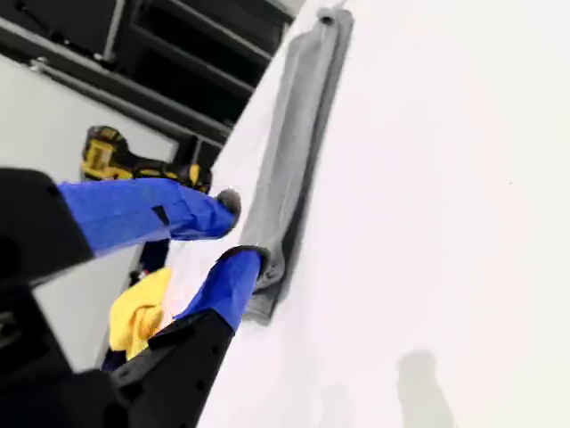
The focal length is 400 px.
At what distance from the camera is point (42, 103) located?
1092 mm

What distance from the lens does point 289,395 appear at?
238mm

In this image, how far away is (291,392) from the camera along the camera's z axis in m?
0.24

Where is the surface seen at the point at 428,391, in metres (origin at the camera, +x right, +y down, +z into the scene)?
(0.055, 0.069, 0.158)

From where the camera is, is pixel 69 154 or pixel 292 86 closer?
pixel 292 86

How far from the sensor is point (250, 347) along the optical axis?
0.31 m

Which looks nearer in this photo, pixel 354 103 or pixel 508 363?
pixel 508 363

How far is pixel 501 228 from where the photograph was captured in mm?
156

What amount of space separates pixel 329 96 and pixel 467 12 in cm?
12.2

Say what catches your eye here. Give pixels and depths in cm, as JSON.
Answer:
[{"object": "towel", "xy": [298, 134], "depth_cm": 31.6}]

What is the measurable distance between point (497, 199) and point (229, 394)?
24.4 centimetres

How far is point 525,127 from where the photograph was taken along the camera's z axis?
6.45 inches

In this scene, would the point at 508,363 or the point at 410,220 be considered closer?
the point at 508,363

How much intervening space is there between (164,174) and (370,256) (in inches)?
17.48

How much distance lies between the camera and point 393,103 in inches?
9.95

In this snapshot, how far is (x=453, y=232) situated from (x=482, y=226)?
0.01 meters

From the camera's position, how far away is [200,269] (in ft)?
1.71

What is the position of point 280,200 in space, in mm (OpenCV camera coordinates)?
(-6, -11, 312)
